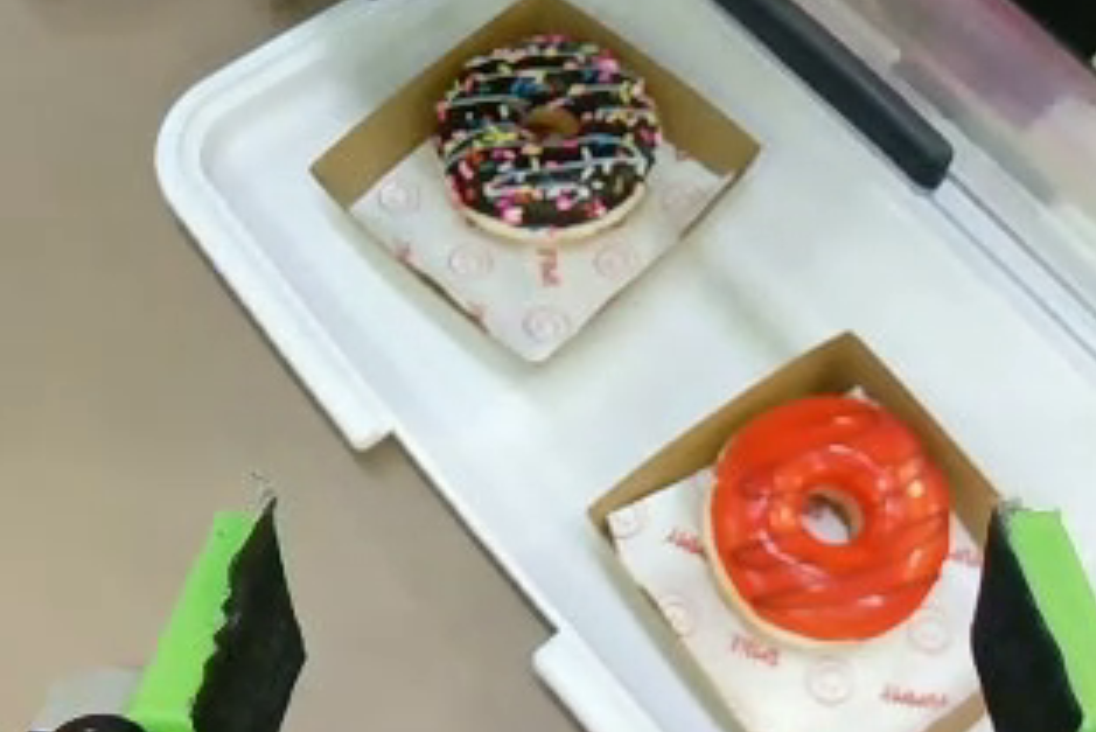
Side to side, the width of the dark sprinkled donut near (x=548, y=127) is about 0.09 m.
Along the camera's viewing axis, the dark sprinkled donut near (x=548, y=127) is 0.52 m out.
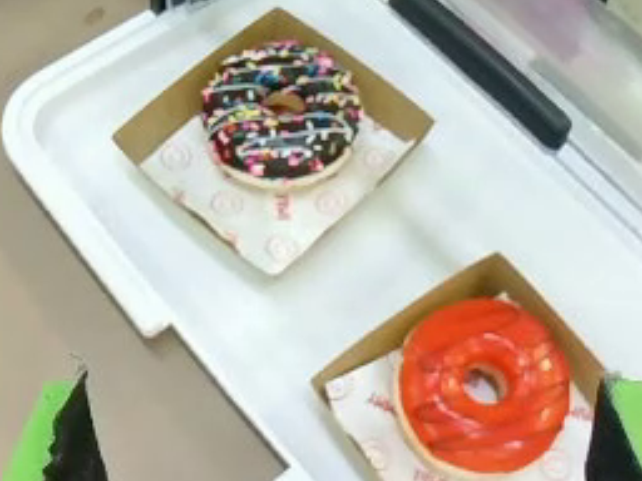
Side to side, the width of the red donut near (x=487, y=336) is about 0.09 m.
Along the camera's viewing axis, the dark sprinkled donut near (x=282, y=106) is 0.52 m out.
